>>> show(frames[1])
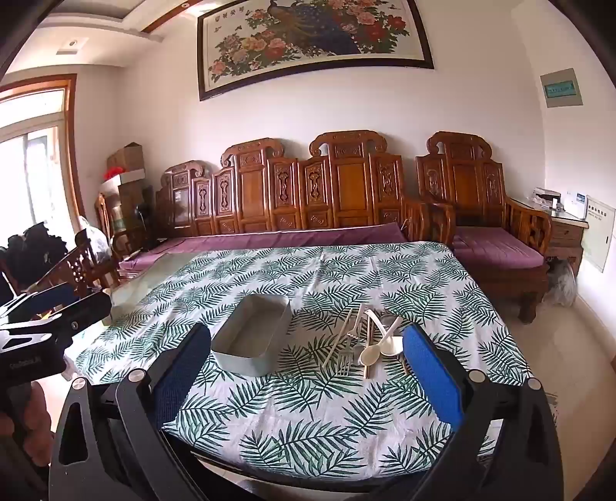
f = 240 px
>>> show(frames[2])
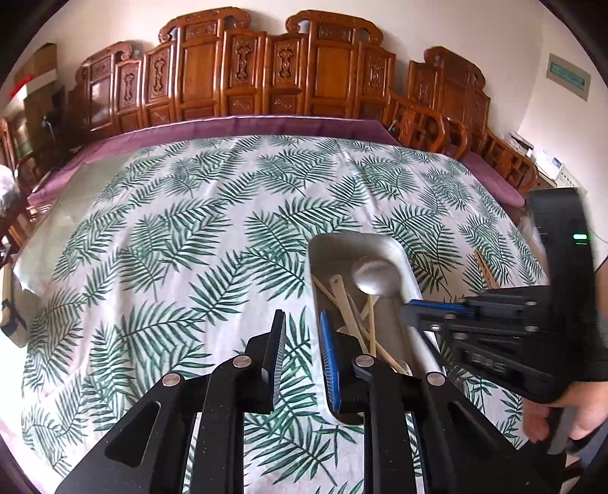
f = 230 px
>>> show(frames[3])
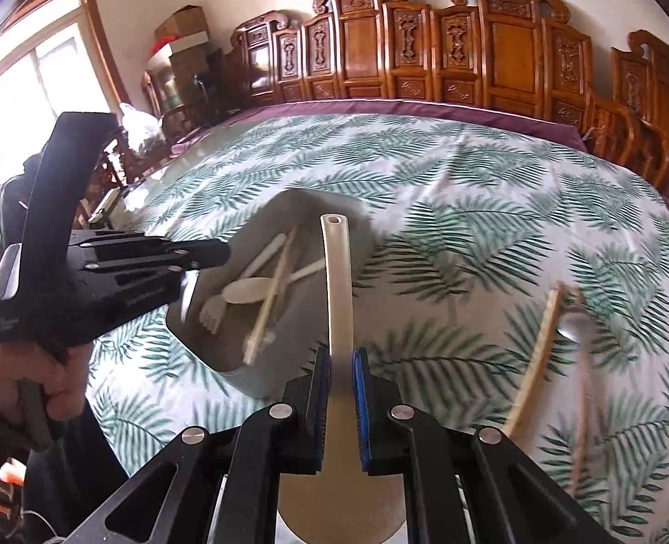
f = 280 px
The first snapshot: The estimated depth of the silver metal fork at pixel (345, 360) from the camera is 42.1 centimeters.
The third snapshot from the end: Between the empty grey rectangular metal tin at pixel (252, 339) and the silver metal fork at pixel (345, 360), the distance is 21.1 centimeters.
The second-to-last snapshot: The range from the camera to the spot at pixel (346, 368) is 8.6 centimeters.
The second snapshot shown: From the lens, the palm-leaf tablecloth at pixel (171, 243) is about 31.3 centimeters away.
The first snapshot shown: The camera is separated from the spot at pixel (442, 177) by 133.2 centimeters.
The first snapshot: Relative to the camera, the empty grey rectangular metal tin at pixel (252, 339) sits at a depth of 50.1 centimeters.
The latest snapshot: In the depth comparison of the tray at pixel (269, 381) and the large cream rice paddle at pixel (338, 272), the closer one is the large cream rice paddle.
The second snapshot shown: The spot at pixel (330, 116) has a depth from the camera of 108.8 centimeters.
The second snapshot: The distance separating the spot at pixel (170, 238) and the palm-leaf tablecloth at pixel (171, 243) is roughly 1.2 centimeters.
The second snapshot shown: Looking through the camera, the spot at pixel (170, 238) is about 31.9 centimeters away.
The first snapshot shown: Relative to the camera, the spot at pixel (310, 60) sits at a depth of 123.5 centimeters.
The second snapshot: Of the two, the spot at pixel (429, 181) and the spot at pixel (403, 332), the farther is the spot at pixel (429, 181).
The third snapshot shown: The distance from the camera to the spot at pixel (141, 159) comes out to 140.0 centimeters.
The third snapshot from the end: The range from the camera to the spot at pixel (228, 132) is 158.8 centimeters.
